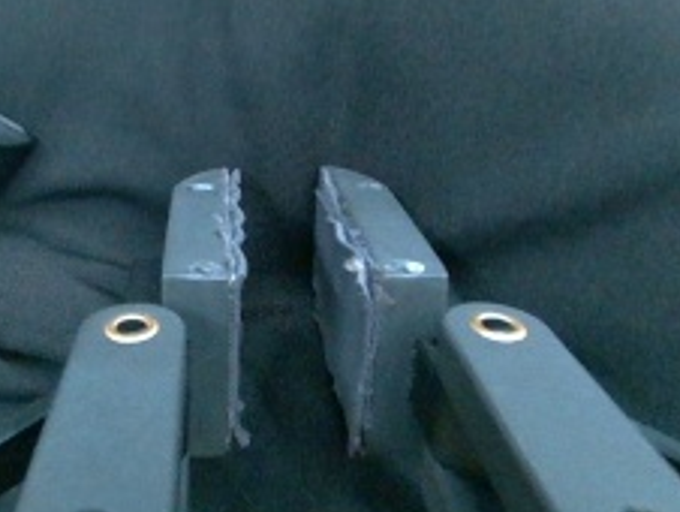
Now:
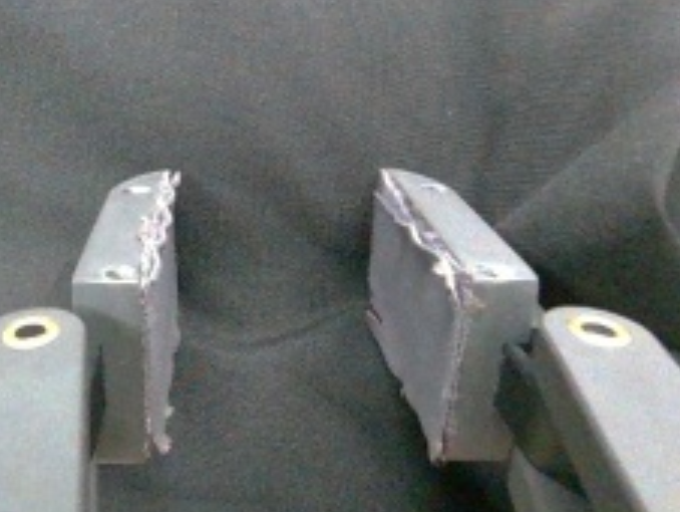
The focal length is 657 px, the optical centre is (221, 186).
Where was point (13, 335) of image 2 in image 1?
on the gripper
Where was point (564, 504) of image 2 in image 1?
on the gripper
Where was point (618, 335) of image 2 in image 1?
on the gripper
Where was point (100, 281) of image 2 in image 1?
moved
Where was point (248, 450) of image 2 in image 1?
out of view
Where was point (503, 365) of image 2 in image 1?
on the gripper
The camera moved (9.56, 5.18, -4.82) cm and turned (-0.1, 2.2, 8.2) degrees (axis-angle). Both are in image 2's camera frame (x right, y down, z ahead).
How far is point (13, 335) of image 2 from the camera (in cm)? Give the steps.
In image 1: it moves with the camera, so can't triangulate
Depth ≈ 6.7 cm
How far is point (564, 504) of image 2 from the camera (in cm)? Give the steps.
In image 1: it moves with the camera, so can't triangulate
Depth ≈ 6.2 cm
